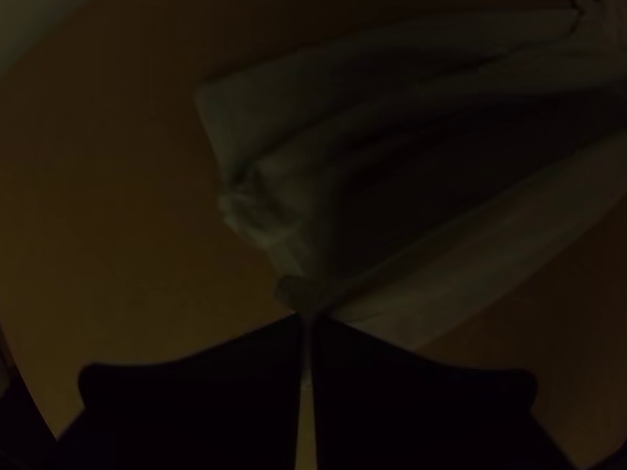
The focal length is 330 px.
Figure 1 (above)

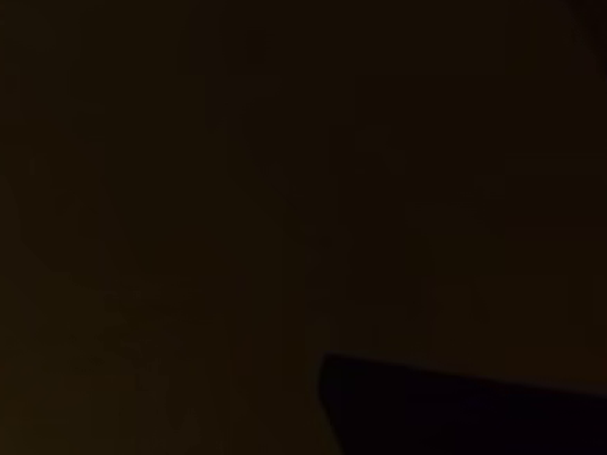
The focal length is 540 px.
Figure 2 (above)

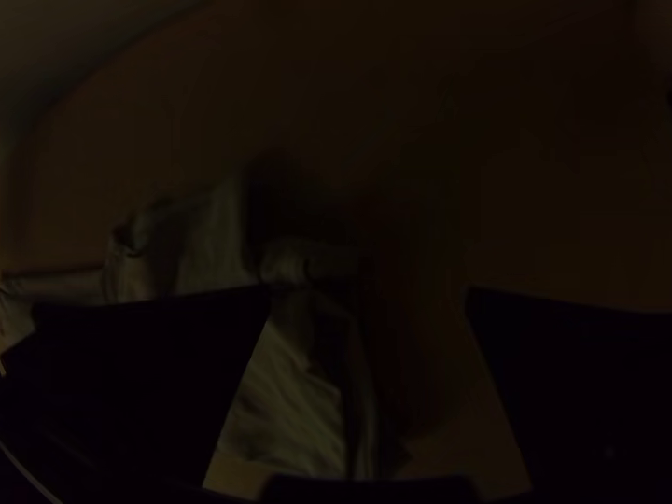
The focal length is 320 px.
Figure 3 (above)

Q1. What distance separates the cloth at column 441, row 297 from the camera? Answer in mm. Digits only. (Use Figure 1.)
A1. 177

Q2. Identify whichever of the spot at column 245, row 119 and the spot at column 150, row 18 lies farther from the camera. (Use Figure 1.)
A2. spot at column 150, row 18

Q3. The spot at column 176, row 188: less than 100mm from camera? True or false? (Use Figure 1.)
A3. False

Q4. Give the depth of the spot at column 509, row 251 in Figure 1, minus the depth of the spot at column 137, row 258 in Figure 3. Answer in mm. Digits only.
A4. -33

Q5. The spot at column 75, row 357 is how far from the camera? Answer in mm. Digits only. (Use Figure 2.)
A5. 306

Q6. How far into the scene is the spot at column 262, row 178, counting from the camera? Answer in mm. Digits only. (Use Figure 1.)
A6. 176

